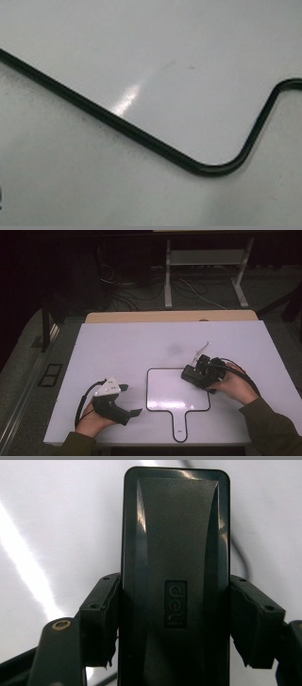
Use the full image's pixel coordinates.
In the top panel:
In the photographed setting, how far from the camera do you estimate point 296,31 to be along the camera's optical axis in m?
0.225

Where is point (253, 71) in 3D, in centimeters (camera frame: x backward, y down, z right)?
(-19.8, -2.2, 5.5)

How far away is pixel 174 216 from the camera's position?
14.7 centimetres

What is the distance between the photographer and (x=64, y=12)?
0.686ft

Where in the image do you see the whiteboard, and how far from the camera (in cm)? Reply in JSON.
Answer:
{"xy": [157, 48], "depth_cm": 20.0}

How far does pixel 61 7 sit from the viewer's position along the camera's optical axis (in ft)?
0.694

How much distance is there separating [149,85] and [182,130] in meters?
0.030

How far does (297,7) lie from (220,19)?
0.192ft

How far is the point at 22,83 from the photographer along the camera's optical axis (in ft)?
0.583

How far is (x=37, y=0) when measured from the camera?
0.698ft

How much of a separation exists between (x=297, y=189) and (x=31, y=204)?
0.370ft

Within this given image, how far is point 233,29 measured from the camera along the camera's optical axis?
218 mm

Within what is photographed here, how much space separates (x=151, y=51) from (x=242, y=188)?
8.6cm

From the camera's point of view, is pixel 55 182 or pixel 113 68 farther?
pixel 113 68

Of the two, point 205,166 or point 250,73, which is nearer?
point 205,166

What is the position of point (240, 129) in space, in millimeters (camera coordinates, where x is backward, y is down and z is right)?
(-174, 8, 42)

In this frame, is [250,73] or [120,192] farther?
[250,73]

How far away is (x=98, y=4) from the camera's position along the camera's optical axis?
0.714 feet
